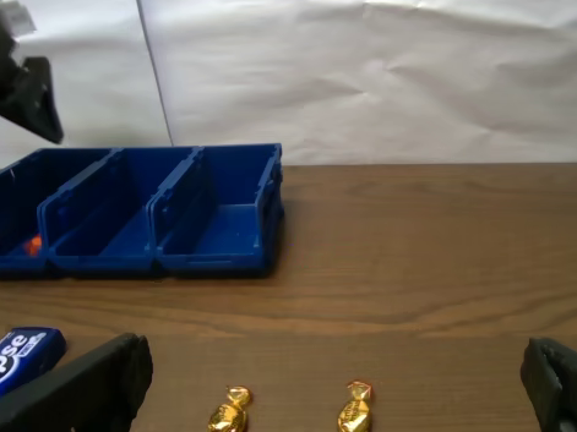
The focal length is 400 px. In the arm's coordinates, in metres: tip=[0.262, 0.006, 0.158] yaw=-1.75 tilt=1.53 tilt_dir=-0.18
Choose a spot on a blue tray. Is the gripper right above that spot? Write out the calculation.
Blue tray: at (156, 211)
Going straight down, the gripper lands: below the image
Gap right in the image ≈ -0.174 m
Gap up in the image ≈ 0.240 m
Image right, in the arm's axes = (cos(yaw), sin(yaw)) = (cos(-1.75), sin(-1.75)) = (-0.178, -0.984)
Image up, in the arm's axes = (-sin(yaw), cos(yaw)) = (0.984, -0.178)
Move = gap right * image right + gap up * image up = -0.174 * (-0.178, -0.984) + 0.240 * (0.984, -0.178) = (0.267, 0.128) m
Goal = tip + move = (0.262, 0.006) + (0.267, 0.128) = (0.529, 0.134) m
Distance to move = sqrt(0.267^2 + 0.128^2) = 0.296 m
Lined up (within 0.02 m)? 0.296 >= 0.02, so no
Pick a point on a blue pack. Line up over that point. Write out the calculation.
Blue pack: at (28, 351)
Going straight down, the gripper lands: below the image
Gap right in the image ≈ -0.229 m
Gap up in the image ≈ 0.121 m
Image right, in the arm's axes = (cos(yaw), sin(yaw)) = (cos(-1.75), sin(-1.75)) = (-0.178, -0.984)
Image up, in the arm's axes = (-sin(yaw), cos(yaw)) = (0.984, -0.178)
Move = gap right * image right + gap up * image up = -0.229 * (-0.178, -0.984) + 0.121 * (0.984, -0.178) = (0.160, 0.204) m
Goal = tip + move = (0.262, 0.006) + (0.160, 0.204) = (0.422, 0.210) m
Distance to move = sqrt(0.160^2 + 0.204^2) = 0.259 m
Lined up already (within 0.02 m)? 0.259 >= 0.02, so no
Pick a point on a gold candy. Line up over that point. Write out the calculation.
Gold candy: at (233, 415)
Going straight down, the gripper lands: below the image
Gap right in the image ≈ -0.077 m
Gap up in the image ≈ 0.087 m
Image right, in the arm's axes = (cos(yaw), sin(yaw)) = (cos(-1.75), sin(-1.75)) = (-0.178, -0.984)
Image up, in the arm's axes = (-sin(yaw), cos(yaw)) = (0.984, -0.178)
Move = gap right * image right + gap up * image up = -0.077 * (-0.178, -0.984) + 0.087 * (0.984, -0.178) = (0.099, 0.060) m
Goal = tip + move = (0.262, 0.006) + (0.099, 0.060) = (0.361, 0.066) m
Distance to move = sqrt(0.099^2 + 0.060^2) = 0.116 m
Lined up already (within 0.02 m)? 0.116 >= 0.02, so no
